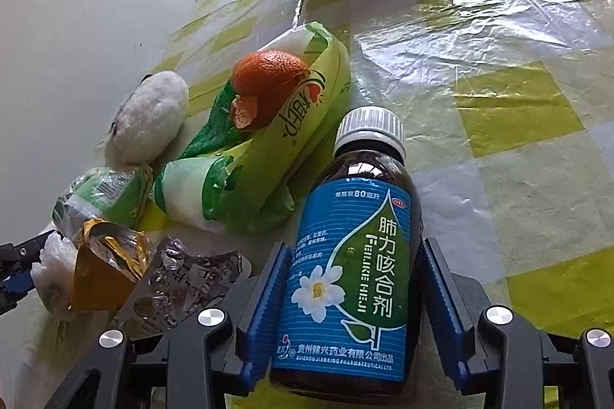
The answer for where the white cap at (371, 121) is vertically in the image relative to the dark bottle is up.
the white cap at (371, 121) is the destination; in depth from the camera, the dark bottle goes farther
